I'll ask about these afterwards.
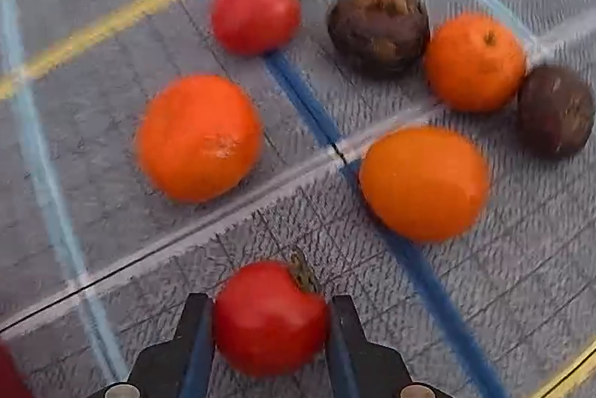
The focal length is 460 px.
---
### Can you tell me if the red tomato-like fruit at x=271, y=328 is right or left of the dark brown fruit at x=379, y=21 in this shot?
left

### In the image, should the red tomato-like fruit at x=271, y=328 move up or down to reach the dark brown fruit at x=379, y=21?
up

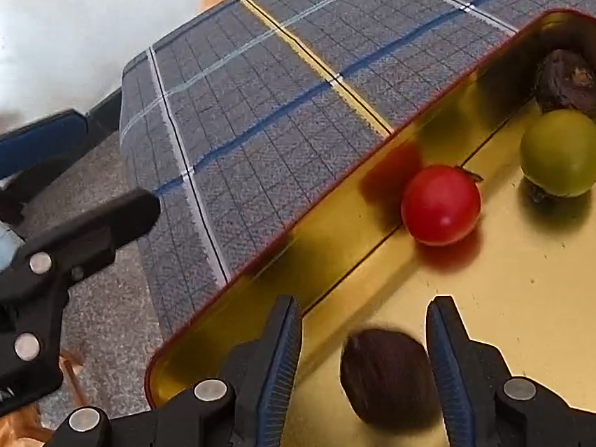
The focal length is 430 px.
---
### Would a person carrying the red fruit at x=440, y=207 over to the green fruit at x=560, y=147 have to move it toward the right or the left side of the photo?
right

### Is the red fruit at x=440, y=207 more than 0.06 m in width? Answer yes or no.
no

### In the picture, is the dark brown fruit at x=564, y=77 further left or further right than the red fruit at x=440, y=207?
right

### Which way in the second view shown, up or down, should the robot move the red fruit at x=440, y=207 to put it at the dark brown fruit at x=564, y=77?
up

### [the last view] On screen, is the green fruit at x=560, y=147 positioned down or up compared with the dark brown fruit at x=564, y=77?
down

